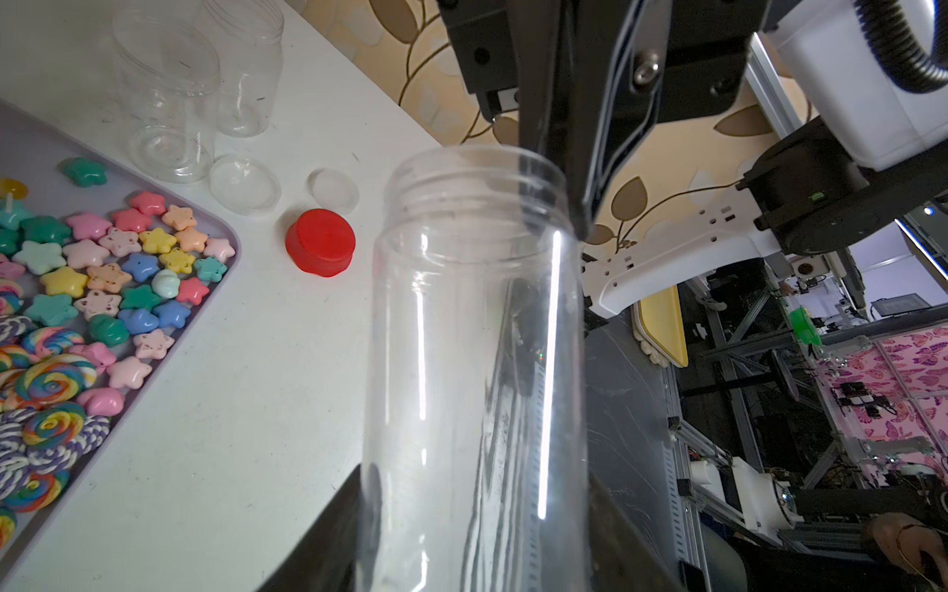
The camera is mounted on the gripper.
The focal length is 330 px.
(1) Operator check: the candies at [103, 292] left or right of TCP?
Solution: left
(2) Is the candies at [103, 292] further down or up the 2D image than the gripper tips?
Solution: up
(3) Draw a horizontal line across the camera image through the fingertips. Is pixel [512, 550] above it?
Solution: no
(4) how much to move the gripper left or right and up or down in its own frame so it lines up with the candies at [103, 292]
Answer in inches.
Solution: left by 11.2 inches; down by 1.0 inches
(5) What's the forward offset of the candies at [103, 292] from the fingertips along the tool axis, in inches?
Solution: approximately 6.6 inches
